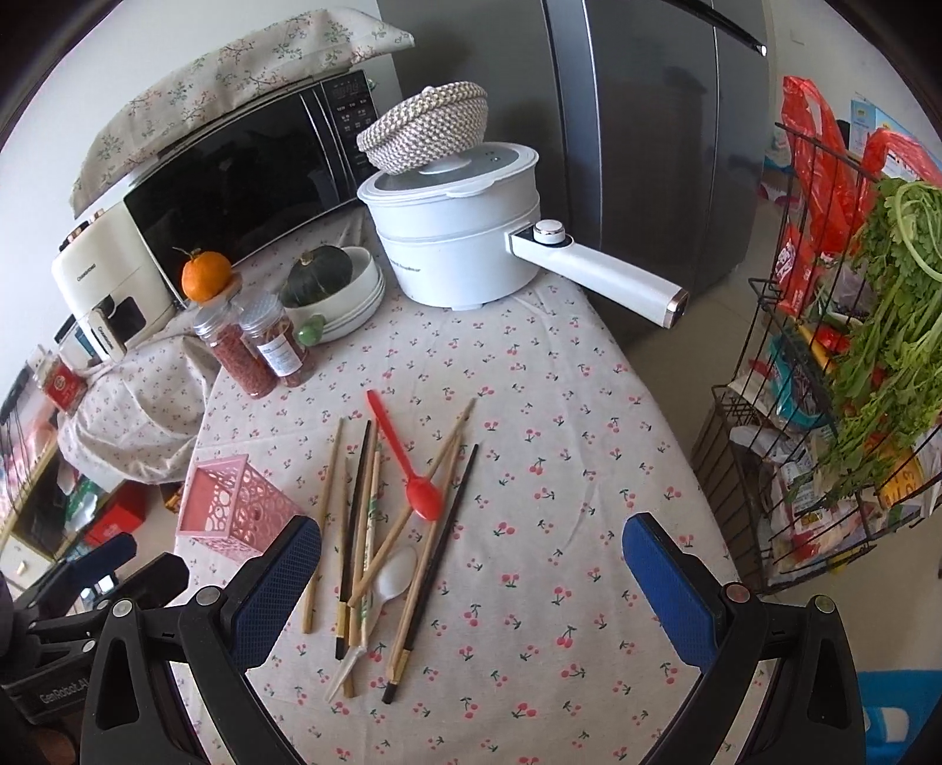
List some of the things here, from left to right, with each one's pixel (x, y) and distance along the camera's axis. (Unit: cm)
1. glass jar: [216, 323]; 34.1 cm
2. pink plastic basket: [242, 501]; 24.8 cm
3. glass jar: [265, 323]; 36.4 cm
4. dark green pumpkin: [320, 272]; 43.2 cm
5. wooden chopstick: [322, 509]; 33.1 cm
6. black chopstick: [345, 589]; 27.4 cm
7. wooden chopstick: [357, 592]; 25.9 cm
8. wooden chopstick: [371, 479]; 34.2 cm
9. red spoon: [424, 498]; 30.5 cm
10. black chopstick: [427, 582]; 27.3 cm
11. woven basket: [431, 125]; 30.3 cm
12. white electric pot: [464, 230]; 36.6 cm

